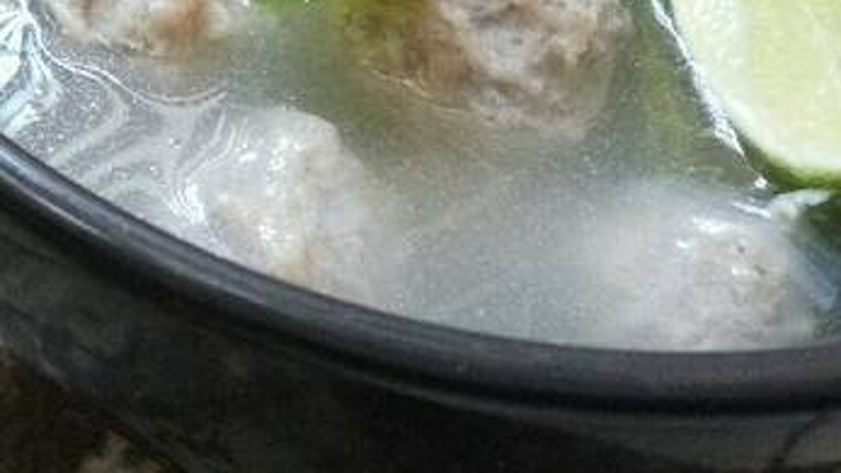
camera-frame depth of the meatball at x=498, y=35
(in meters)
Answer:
0.290 metres
